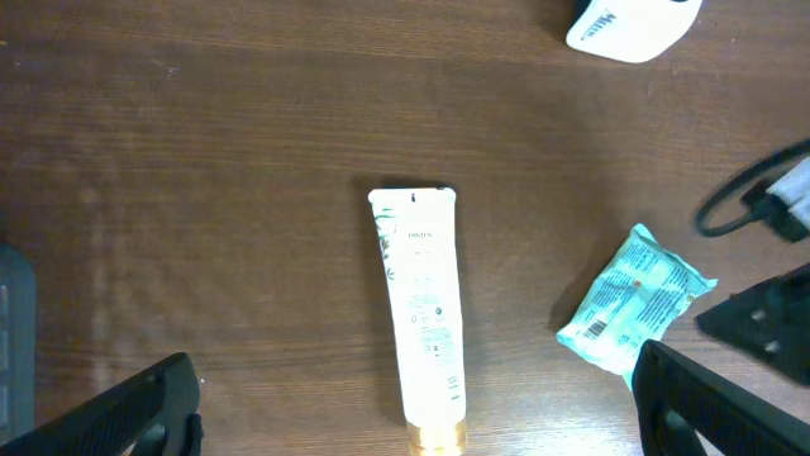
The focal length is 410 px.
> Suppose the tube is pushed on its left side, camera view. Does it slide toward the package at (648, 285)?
yes
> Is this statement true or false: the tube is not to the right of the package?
true
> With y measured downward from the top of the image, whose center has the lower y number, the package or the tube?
the tube
